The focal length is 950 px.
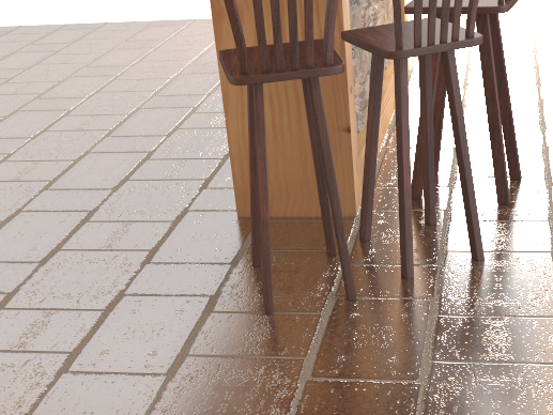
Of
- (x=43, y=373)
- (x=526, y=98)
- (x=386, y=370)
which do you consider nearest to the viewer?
(x=386, y=370)

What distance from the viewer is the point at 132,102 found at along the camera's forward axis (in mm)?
6194

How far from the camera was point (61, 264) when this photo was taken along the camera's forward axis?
3.96 metres

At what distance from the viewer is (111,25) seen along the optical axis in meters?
8.63

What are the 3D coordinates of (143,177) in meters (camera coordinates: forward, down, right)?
(4.86, -0.15, -0.66)

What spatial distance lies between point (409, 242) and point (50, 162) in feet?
8.01

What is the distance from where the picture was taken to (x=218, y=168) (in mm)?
4874

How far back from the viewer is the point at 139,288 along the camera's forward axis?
3682mm

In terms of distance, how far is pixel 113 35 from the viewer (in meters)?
8.18

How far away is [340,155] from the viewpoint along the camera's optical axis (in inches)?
159

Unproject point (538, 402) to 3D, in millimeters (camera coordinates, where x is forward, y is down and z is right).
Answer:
(2709, 572, 768)

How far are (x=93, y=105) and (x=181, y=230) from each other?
7.52 ft

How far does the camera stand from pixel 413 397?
2804 mm

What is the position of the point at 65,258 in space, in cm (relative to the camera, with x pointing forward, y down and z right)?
(401, 21, -87)

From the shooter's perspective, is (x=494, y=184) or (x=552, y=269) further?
(x=494, y=184)

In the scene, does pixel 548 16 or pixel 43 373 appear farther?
pixel 548 16

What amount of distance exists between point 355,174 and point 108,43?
14.2ft

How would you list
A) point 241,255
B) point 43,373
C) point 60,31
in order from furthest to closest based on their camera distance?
point 60,31 → point 241,255 → point 43,373

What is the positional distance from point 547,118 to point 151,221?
2.28 m

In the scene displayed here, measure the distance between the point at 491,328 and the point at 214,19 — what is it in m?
1.71

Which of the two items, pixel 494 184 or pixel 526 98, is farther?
pixel 526 98

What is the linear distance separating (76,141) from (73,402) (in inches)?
109

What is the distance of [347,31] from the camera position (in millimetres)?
3572
